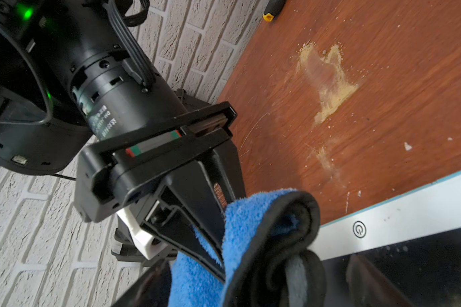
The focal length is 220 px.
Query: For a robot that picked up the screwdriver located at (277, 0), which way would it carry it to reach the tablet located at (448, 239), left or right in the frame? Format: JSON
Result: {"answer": "right"}
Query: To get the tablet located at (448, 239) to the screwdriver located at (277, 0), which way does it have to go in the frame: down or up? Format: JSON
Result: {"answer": "up"}
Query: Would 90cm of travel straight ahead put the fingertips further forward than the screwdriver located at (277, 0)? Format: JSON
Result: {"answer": true}
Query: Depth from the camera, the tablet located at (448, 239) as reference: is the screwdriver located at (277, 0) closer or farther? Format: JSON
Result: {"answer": "farther"}
